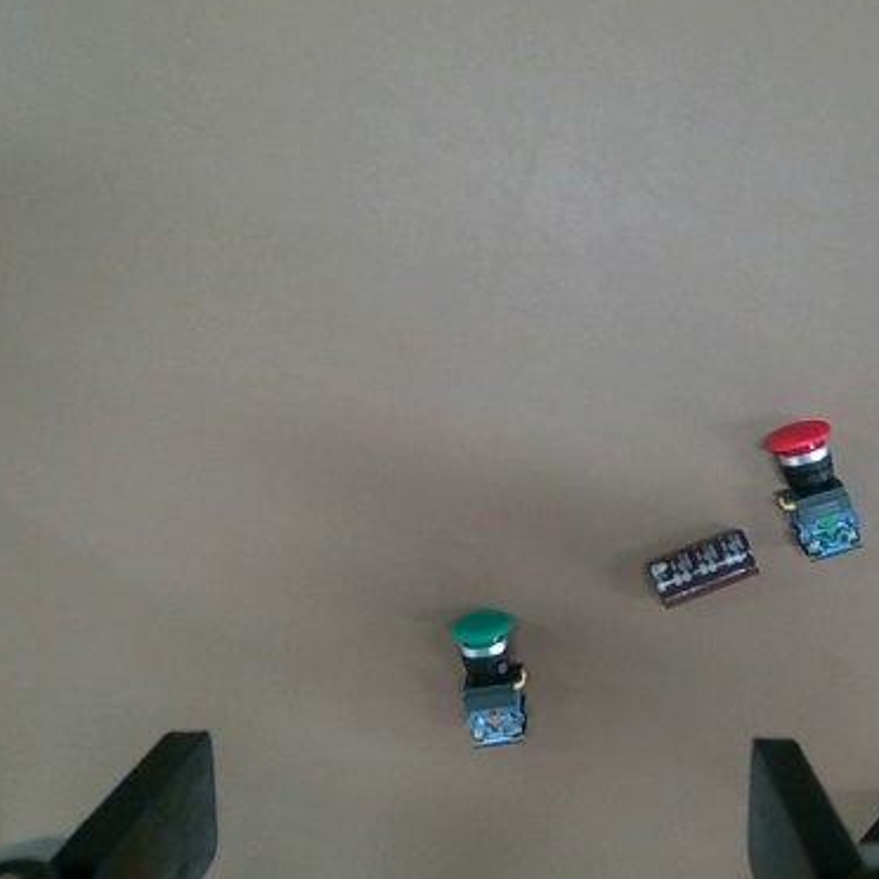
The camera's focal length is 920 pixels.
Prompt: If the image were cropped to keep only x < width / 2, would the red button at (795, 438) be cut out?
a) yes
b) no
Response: a)

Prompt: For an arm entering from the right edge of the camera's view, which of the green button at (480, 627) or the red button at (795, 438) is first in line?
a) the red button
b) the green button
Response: a)

